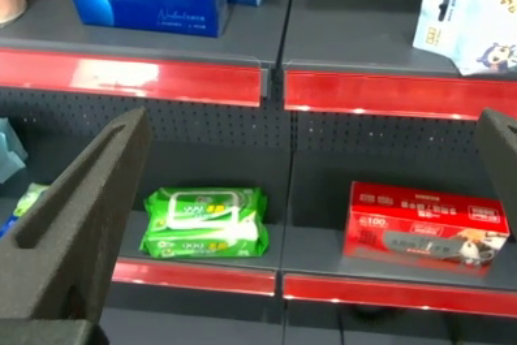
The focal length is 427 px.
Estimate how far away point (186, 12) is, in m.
0.436
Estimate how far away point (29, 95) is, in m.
0.825
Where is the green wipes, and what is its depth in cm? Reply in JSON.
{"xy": [203, 223], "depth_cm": 66.4}
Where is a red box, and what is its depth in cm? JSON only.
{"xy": [427, 228], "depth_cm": 63.6}
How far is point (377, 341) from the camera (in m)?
0.942
